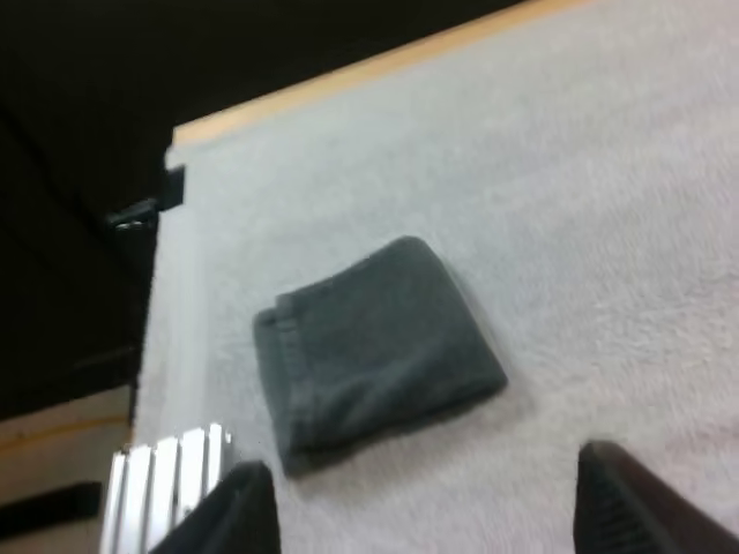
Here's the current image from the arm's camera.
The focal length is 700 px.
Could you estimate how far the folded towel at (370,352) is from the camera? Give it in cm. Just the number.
43.8
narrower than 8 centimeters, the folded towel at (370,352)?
No.
